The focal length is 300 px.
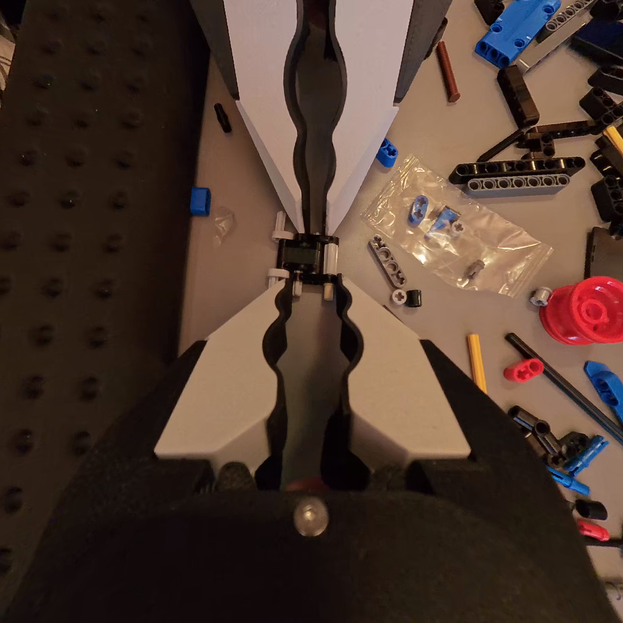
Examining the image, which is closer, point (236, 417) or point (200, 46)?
point (236, 417)

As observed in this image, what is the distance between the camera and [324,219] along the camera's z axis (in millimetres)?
146

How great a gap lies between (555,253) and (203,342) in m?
0.183

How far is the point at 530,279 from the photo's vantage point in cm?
15.1

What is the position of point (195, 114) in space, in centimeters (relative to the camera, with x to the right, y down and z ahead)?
(-6.5, -11.0, 16.6)

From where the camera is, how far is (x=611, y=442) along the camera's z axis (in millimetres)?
143

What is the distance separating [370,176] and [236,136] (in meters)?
0.081

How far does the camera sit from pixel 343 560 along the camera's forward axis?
0.045m

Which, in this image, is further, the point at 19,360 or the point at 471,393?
the point at 19,360

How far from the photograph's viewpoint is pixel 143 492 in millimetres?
57

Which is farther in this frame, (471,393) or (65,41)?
(65,41)

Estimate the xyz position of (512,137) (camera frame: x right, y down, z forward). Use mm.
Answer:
(113, -98, 166)

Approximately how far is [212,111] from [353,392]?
18.3 centimetres

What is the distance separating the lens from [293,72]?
4.57 inches

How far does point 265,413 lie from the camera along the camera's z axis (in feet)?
0.232

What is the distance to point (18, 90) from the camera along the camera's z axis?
0.502ft

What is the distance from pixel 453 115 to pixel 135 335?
0.210 meters

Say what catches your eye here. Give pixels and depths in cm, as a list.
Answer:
- assembly (305, 256): 15.2 cm
